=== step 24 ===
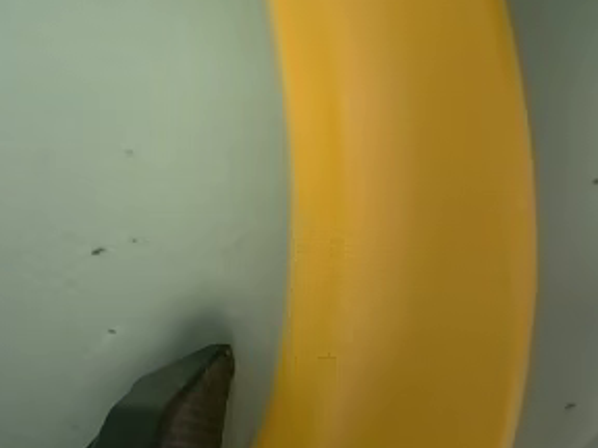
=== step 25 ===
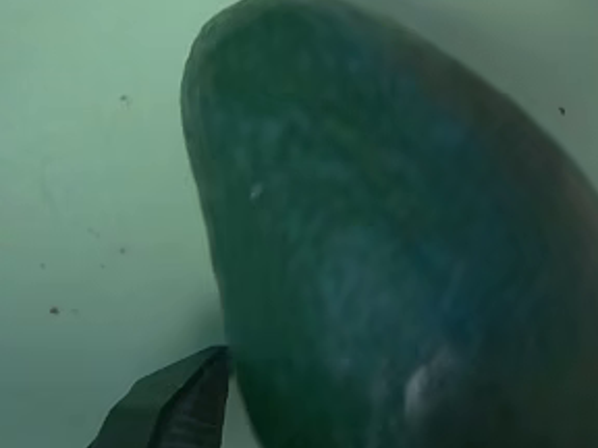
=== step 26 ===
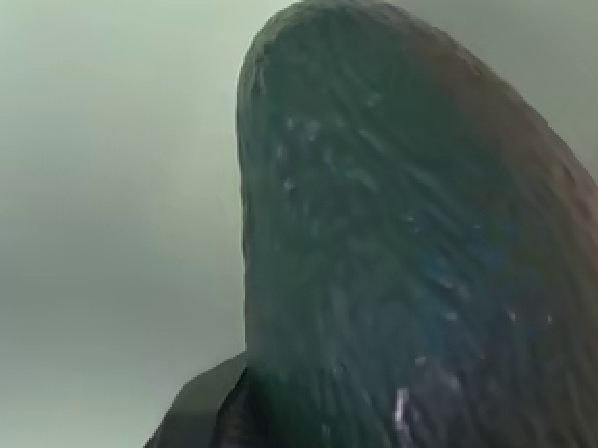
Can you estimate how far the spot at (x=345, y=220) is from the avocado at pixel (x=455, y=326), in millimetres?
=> 21 mm
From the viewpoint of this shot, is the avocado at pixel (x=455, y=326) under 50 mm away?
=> no
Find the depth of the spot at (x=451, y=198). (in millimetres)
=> 104 mm
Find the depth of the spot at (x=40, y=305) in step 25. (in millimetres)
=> 139 mm
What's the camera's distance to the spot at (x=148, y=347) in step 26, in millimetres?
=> 176 mm
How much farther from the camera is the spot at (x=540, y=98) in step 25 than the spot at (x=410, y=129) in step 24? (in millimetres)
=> 42 mm
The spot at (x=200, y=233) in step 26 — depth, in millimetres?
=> 177 mm
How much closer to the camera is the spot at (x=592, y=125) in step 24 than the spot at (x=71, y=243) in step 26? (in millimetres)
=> 24 mm
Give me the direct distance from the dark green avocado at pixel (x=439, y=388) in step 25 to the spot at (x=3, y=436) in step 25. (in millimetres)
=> 80 mm
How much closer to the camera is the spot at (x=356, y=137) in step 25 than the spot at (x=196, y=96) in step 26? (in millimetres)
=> 71 mm
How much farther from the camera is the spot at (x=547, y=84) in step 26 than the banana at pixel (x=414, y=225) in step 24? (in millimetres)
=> 71 mm
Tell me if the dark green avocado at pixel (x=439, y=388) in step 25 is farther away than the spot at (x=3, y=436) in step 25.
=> no
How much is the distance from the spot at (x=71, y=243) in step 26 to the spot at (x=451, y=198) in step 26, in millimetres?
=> 97 mm
